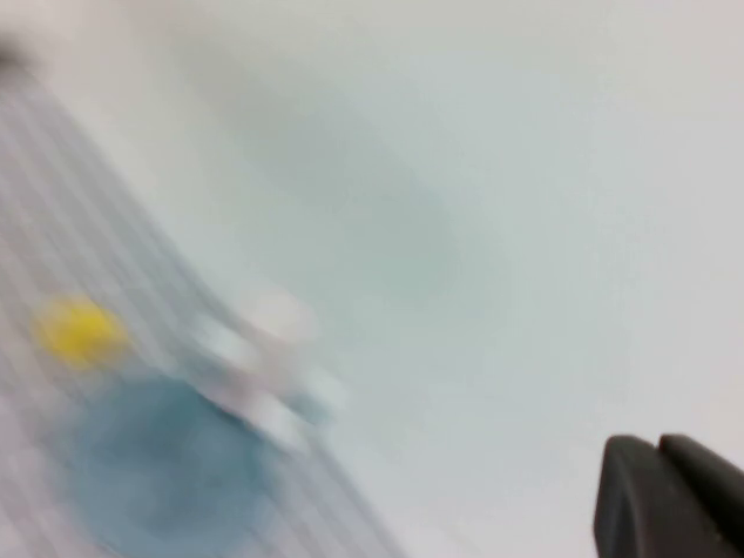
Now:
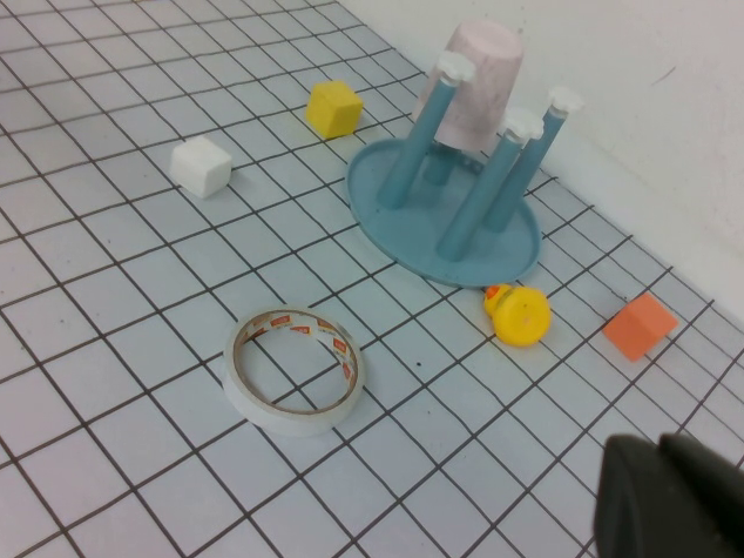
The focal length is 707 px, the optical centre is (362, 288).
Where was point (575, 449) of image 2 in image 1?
out of view
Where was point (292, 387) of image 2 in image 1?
out of view
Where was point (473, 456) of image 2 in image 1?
out of view
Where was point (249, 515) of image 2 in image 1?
out of view
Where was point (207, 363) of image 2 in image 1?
out of view
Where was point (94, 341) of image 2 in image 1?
out of view
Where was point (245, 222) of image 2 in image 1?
out of view
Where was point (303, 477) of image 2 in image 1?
out of view
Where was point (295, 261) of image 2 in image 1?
out of view
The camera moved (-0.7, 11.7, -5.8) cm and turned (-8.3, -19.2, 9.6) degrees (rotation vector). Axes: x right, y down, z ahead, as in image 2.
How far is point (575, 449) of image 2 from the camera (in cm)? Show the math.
In image 1: out of view, so can't triangulate
Estimated depth ≈ 50.9 cm
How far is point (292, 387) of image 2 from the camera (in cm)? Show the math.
In image 1: out of view, so can't triangulate
Estimated depth ≈ 46.8 cm
